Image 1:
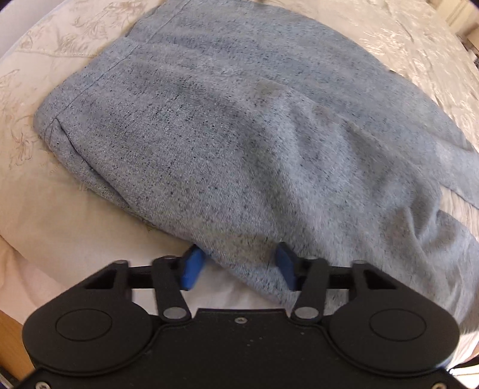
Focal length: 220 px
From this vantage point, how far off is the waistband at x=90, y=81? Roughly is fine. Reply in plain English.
The waistband at x=90, y=81 lies at roughly 16 cm from the camera.
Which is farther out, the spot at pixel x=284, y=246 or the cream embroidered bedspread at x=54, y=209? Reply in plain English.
From the camera's viewpoint, the farther of the spot at pixel x=284, y=246 and the cream embroidered bedspread at x=54, y=209 is the cream embroidered bedspread at x=54, y=209.
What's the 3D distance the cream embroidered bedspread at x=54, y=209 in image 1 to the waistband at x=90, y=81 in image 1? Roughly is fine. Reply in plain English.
The 3D distance between the cream embroidered bedspread at x=54, y=209 in image 1 and the waistband at x=90, y=81 in image 1 comes to 13 cm.
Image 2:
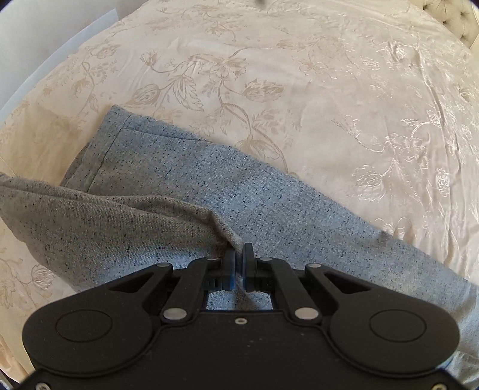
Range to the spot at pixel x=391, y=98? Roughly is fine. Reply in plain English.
Measured from the camera, the spot at pixel x=391, y=98 is 31 cm away.
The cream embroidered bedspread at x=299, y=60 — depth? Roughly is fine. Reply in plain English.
In camera coordinates, the cream embroidered bedspread at x=299, y=60 has a depth of 32 cm.
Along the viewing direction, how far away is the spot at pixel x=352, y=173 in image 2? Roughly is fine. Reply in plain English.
The distance between the lens and the spot at pixel x=352, y=173 in image 2 is 25 cm.
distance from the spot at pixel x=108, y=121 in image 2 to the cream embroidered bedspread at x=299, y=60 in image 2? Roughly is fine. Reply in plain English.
The spot at pixel x=108, y=121 in image 2 and the cream embroidered bedspread at x=299, y=60 in image 2 are 32 cm apart.
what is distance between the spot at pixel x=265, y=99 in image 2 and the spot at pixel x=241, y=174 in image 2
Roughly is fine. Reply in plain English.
The Euclidean distance from the spot at pixel x=265, y=99 in image 2 to the spot at pixel x=241, y=174 in image 2 measures 13 cm.
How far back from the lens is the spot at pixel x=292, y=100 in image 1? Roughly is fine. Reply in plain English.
The distance between the lens and the spot at pixel x=292, y=100 in image 1 is 17 cm.
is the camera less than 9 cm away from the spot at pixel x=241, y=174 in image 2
Nope.
